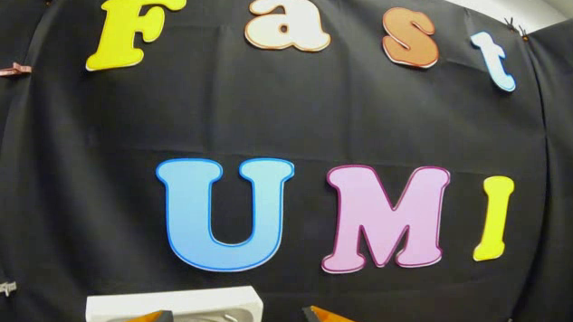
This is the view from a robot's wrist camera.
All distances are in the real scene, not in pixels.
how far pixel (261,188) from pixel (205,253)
Approx. 0.220 meters.
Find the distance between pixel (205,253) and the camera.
Approx. 0.628 meters.
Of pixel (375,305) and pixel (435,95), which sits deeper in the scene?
Pixel (435,95).
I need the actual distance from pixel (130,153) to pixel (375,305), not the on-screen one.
Approx. 0.777 meters.
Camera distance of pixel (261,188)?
Approx. 0.668 meters.
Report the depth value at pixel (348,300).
Approx. 0.655 meters.
